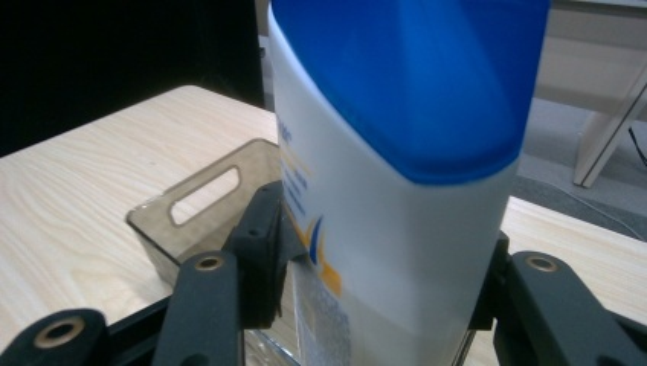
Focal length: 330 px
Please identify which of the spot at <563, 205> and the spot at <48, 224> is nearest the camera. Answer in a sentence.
The spot at <48, 224> is nearer.
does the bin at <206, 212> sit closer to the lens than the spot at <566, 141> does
Yep.
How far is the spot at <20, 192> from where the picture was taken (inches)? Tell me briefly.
Approximately 16.1 in.
